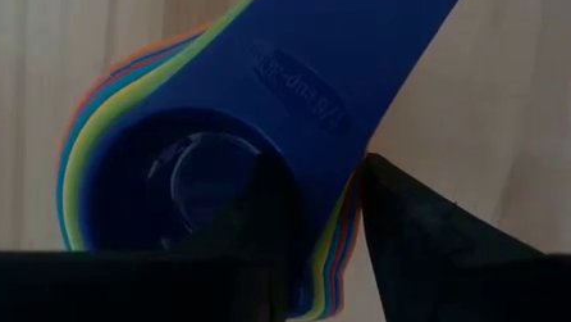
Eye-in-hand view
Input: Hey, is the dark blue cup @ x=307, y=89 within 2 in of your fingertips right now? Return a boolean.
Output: True
